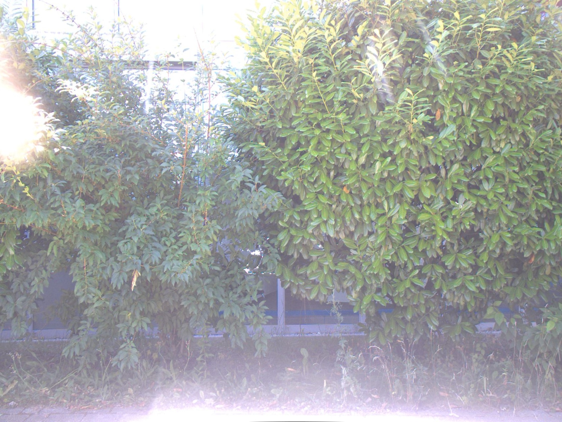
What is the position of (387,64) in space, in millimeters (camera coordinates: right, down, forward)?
(769, -1004, 4048)

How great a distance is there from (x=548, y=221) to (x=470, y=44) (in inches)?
59.9

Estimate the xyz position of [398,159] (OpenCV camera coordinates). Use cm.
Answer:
(85, -35, 406)

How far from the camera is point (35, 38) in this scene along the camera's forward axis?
4.74m

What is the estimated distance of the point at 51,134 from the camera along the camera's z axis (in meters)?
3.69

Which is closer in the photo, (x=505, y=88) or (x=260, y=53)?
(x=505, y=88)

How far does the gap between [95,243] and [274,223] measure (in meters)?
1.51

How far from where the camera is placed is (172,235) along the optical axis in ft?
13.3

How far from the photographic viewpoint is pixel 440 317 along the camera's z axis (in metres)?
5.01

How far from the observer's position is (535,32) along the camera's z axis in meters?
4.47

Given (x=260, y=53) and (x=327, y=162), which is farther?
(x=260, y=53)

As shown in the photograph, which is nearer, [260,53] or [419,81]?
[419,81]

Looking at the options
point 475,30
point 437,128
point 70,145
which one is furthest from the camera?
point 437,128

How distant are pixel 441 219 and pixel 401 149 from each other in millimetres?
612

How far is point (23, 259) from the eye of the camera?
4403 millimetres

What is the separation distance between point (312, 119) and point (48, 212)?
1941 mm

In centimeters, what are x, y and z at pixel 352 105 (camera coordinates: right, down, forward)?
(53, -75, 421)

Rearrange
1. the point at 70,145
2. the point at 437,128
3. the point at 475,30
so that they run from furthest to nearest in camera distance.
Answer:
the point at 437,128
the point at 475,30
the point at 70,145

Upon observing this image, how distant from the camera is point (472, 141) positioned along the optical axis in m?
4.10

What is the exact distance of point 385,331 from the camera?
15.8 ft

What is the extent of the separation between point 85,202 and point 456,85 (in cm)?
268

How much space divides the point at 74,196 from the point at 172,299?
984mm

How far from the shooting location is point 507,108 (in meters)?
4.16
